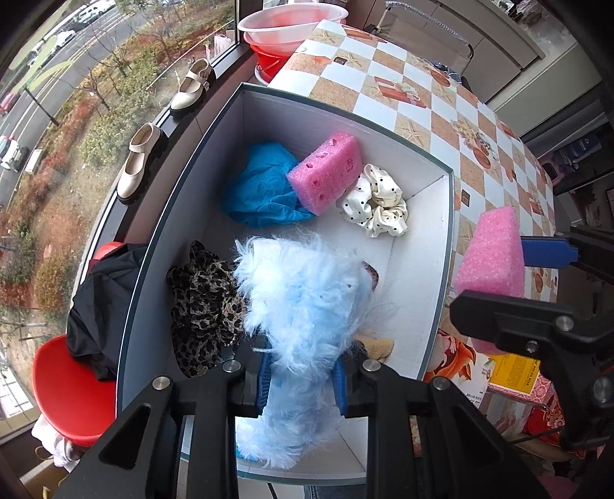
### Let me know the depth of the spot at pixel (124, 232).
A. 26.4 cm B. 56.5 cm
B. 56.5 cm

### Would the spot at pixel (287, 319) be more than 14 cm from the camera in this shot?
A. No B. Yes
A. No

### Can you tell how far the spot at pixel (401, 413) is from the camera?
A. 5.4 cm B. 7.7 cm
A. 5.4 cm

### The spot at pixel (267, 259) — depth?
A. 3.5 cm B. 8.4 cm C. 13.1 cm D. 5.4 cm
B. 8.4 cm

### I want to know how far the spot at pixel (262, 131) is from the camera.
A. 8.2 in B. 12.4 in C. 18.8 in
A. 8.2 in

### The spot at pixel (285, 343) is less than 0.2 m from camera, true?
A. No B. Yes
B. Yes

